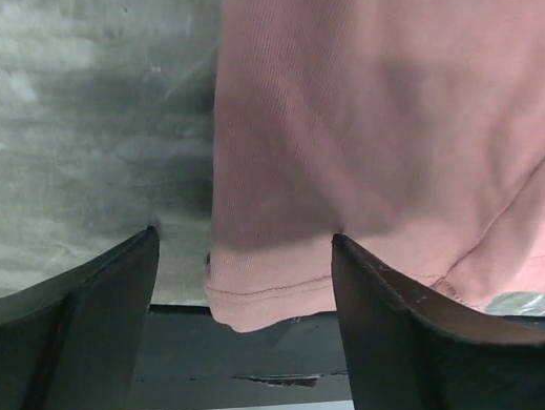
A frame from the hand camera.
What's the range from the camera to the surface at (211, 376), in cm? 24.6
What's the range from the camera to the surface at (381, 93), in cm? 11.9
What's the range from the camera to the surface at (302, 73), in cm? 11.0
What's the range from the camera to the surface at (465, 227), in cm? 17.1
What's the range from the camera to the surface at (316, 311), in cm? 19.9
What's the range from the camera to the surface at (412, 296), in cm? 9.0
